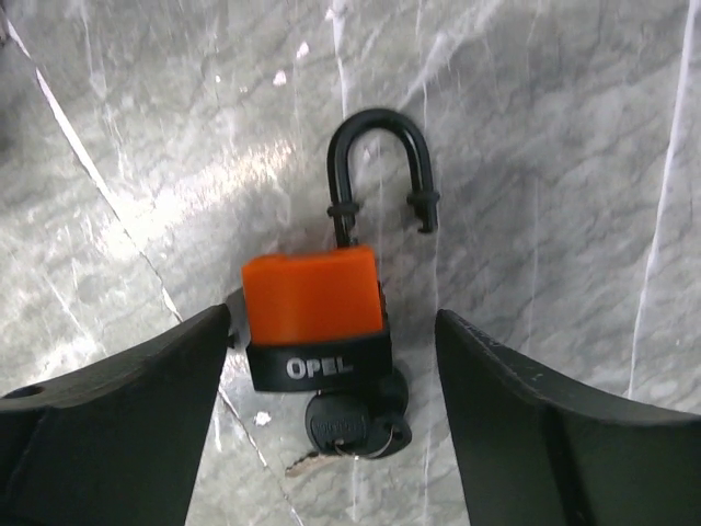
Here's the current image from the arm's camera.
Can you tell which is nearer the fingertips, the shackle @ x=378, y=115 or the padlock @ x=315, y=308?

The padlock.

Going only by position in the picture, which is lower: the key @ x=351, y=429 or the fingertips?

The key @ x=351, y=429.

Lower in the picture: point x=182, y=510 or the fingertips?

Point x=182, y=510.

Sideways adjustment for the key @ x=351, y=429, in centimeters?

Right by 0.7 cm.

